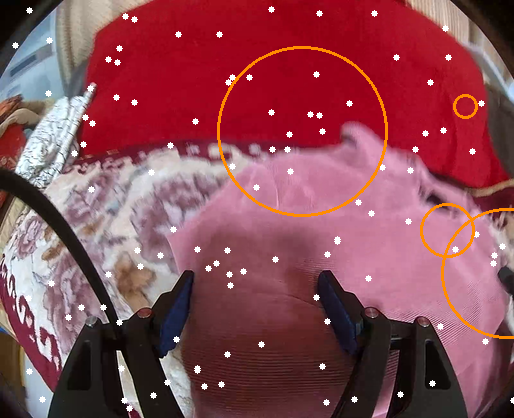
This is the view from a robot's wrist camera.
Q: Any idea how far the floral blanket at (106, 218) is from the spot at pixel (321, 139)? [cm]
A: Roughly 35.6 centimetres
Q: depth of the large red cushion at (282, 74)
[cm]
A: Roughly 29.5 centimetres
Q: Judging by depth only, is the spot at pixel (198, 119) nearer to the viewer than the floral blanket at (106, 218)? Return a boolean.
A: False
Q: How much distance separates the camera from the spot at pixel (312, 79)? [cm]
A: Roughly 28.9 centimetres
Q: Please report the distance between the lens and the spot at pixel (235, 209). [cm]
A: Roughly 17.5 centimetres
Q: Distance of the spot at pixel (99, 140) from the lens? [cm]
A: Roughly 37.4 centimetres
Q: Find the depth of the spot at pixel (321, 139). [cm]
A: Roughly 31.7 centimetres
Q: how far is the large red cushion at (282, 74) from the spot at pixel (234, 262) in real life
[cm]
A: Roughly 35.3 centimetres
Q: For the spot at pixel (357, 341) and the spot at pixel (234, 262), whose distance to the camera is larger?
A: The spot at pixel (234, 262)
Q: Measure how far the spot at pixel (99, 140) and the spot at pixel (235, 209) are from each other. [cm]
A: Roughly 50.1 centimetres
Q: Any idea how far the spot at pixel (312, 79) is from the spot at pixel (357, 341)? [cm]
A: Roughly 39.4 centimetres
